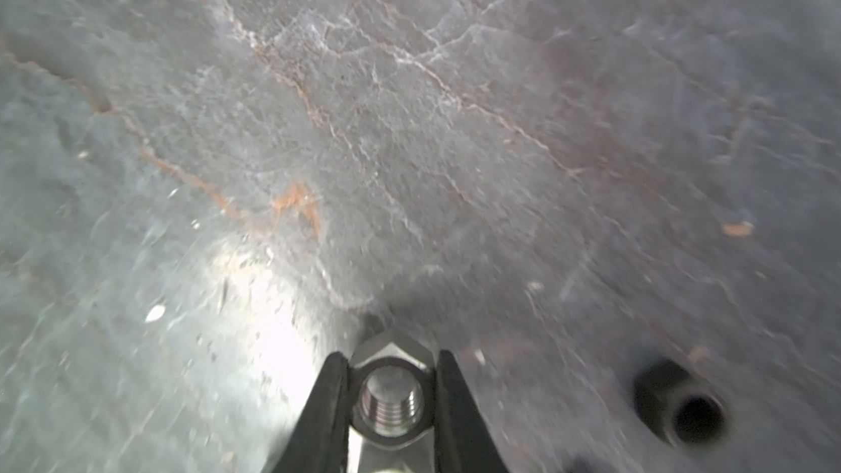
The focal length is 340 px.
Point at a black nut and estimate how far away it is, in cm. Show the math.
Location: (680, 410)
Edge pixels: (653, 432), (704, 382)
Apparent span = √((704 − 653)² + (432 − 382)²) = 71 px
Real span ≈ 2.0 cm
Distance from the camera = focal length × real span ÷ apparent span = 340 × 2.0 ÷ 71 = 9.6 cm
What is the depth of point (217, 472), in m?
0.113
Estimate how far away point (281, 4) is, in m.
0.107
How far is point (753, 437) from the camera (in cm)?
11.0
